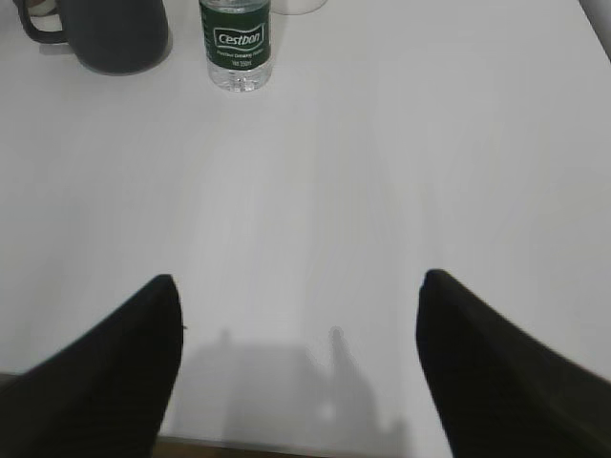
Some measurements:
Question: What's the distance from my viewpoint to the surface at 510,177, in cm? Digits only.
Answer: 37

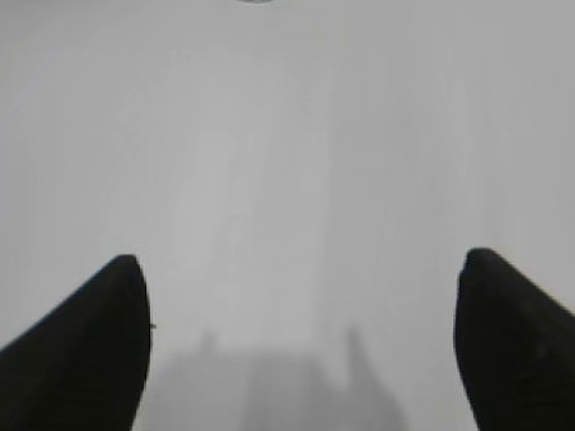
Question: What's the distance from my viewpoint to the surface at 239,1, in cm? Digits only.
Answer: 41

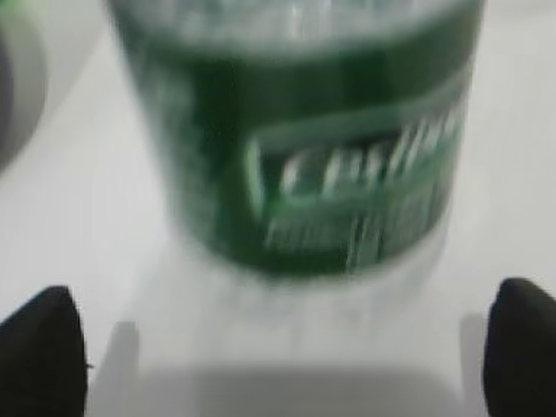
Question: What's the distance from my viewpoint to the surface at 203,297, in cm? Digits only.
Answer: 14

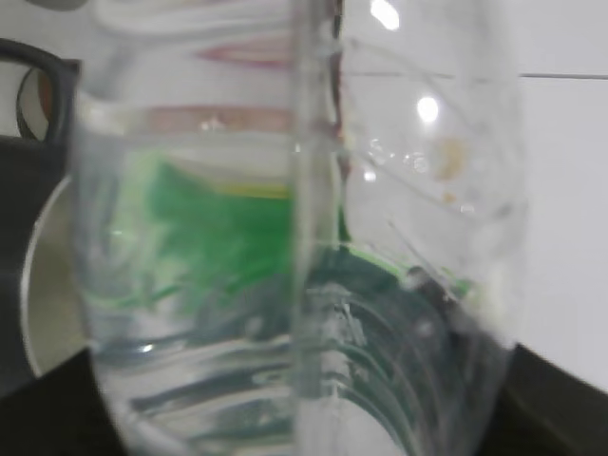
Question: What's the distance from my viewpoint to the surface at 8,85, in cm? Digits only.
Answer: 24

